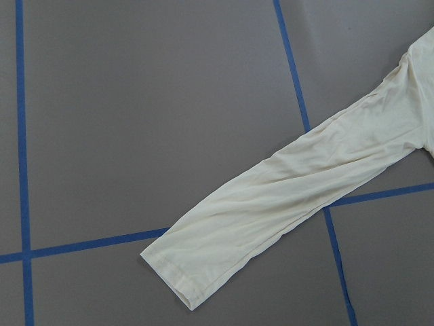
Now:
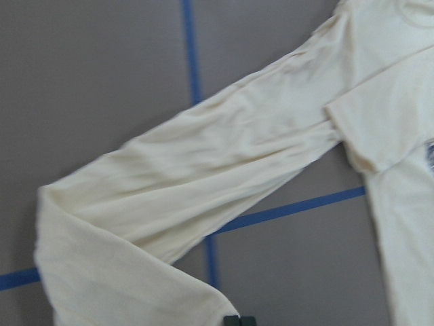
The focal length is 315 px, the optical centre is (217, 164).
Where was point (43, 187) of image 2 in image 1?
[236, 177]
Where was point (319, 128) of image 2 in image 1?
[395, 140]
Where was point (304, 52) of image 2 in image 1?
[376, 93]
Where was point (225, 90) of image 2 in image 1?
[326, 122]
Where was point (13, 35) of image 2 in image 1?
[218, 107]
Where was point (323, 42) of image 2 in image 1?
[391, 84]
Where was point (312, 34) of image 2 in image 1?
[383, 80]
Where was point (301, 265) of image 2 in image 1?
[392, 232]
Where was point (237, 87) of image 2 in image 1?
[332, 120]
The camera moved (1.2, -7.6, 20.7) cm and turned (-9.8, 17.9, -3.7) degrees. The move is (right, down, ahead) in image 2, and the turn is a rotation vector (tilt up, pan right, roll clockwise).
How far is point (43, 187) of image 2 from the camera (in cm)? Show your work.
Match in image 1: (236, 177)
Lens distortion: small
Without the rotation = (236, 177) rotated by (9.8, -17.9, 3.7) degrees = (136, 120)
Parallax in x = 136 - 43 = 93 px
Pixels from centre = 136 - 217 = -81 px
Depth = (focal length * move right - pixels from centre * move ahead) / parallax = (315 * 1.2 - (-81) * 20.7) / 93 = (378 - (-1676.7)) / 93 = 2054.7 / 93 = 22.1 cm
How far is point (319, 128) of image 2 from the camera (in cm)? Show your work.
Match in image 1: (395, 140)
Lens distortion: small
Without the rotation = (395, 140) rotated by (9.8, -17.9, 3.7) degrees = (287, 98)
Parallax in x = 287 - 319 = -32 px
Pixels from centre = 287 - 217 = 70 px
Depth = (focal length * move right - pixels from centre * move ahead) / parallax = (315 * 1.2 - 70 * 20.7) / (-32) = (378 - 1449) / (-32) = -1071 / (-32) = 33.5 cm
